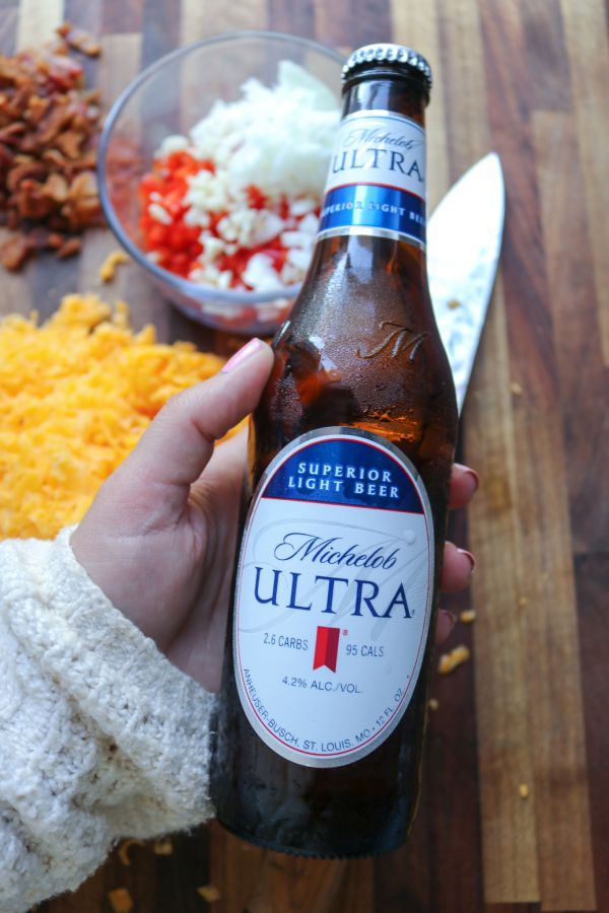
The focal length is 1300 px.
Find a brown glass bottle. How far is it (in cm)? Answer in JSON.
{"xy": [383, 398], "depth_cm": 38.5}
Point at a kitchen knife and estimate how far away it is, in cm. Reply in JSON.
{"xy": [466, 262], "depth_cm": 51.6}
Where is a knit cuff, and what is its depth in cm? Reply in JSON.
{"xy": [125, 686], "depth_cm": 40.0}
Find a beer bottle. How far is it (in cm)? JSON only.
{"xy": [346, 506], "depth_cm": 37.4}
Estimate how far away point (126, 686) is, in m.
0.400
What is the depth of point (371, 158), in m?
0.391
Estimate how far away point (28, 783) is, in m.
0.392
